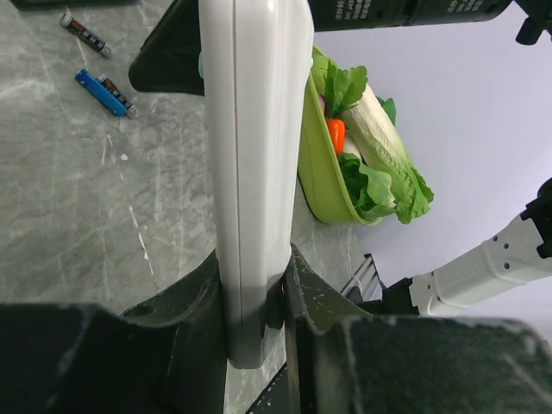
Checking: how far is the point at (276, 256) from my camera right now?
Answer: About 9.6 centimeters
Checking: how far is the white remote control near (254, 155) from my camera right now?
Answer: About 7.0 centimeters
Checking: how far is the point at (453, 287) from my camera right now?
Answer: About 42.2 centimeters
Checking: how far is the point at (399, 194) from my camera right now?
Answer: About 65.8 centimeters
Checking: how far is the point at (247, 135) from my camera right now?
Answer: About 6.7 centimeters
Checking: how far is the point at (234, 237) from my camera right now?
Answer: About 8.4 centimeters
